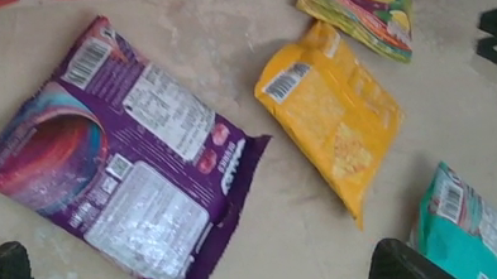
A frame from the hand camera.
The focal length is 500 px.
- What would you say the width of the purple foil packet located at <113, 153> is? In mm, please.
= 153
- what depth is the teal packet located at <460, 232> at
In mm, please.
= 410
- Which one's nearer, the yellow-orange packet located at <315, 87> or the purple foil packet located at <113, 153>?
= purple foil packet
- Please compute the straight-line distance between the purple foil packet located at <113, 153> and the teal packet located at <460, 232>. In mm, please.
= 306
